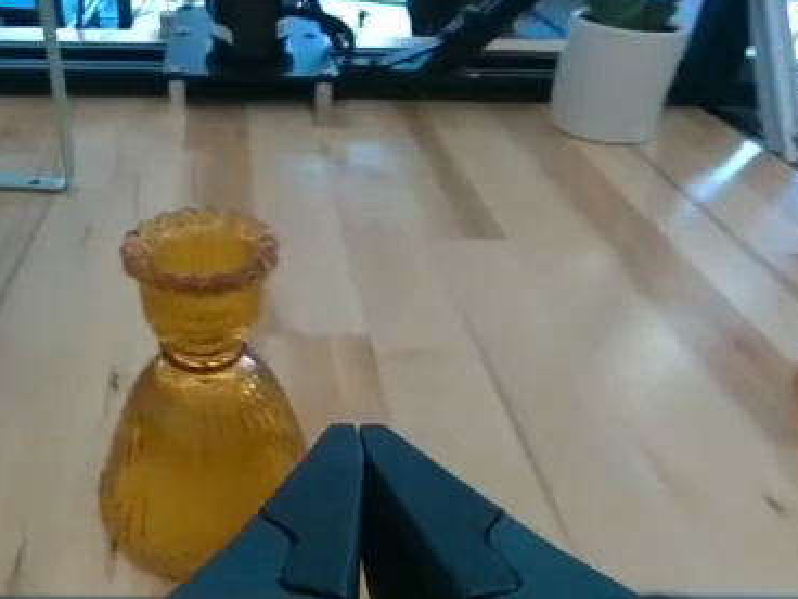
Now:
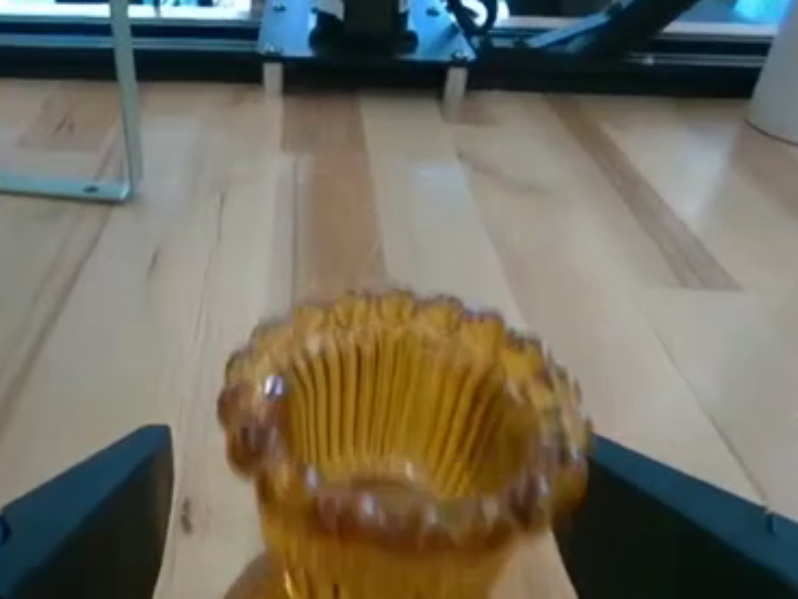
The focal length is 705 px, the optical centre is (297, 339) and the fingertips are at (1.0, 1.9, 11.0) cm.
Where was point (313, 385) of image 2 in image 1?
[167, 249]
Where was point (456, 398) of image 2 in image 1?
[235, 249]
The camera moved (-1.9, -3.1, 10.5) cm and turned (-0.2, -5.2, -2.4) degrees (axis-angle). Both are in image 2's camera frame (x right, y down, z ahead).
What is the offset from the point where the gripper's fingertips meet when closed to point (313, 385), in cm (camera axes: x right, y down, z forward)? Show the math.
Match in image 1: (167, 249)
Lens distortion: small
Without the rotation = (167, 249) rotated by (0.2, 5.2, 2.4) degrees = (236, 244)
Shift in y = 244 - 385 = -141 px
Pixels from centre = 244 - 339 = -95 px
Depth = (focal length * move down - pixels from centre * move ahead) / shift = (705 * (-3.1) - (-95) * 10.5) / (-141) = (-2185.5 - (-997.5)) / (-141) = -1188 / (-141) = 8.4 cm
Right of the camera = (x - centre x) * depth / focal length = (313 - 297) * 8.4 / 705 = 0.2 cm
Down from the camera = (y - centre y) * depth / focal length = (385 - 339) * 8.4 / 705 = 0.5 cm
Offset = (right, down, depth) - fingertips = (0.2, 0.5, 8.4) - (1.0, 1.9, 11.0) = (-0.8, -1.4, -2.6) cm
Between the fingers? no
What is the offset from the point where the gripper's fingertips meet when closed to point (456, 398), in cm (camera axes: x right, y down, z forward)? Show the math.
Match in image 1: (235, 249)
Lens distortion: small
Without the rotation = (235, 249) rotated by (0.2, 5.2, 2.4) degrees = (303, 246)
Shift in x = 303 - 456 = -153 px
Pixels from centre = 303 - 297 = 6 px
Depth = (focal length * move right - pixels from centre * move ahead) / shift = (705 * (-1.9) - 6 * 10.5) / (-153) = (-1339.5 - 63) / (-153) = -1402.5 / (-153) = 9.2 cm
Right of the camera = (x - centre x) * depth / focal length = (456 - 297) * 9.2 / 705 = 2.1 cm
Down from the camera = (y - centre y) * depth / focal length = (398 - 339) * 9.2 / 705 = 0.8 cm
Offset = (right, down, depth) - fingertips = (2.1, 0.8, 9.2) - (1.0, 1.9, 11.0) = (1.1, -1.1, -1.8) cm
Between the fingers? maybe
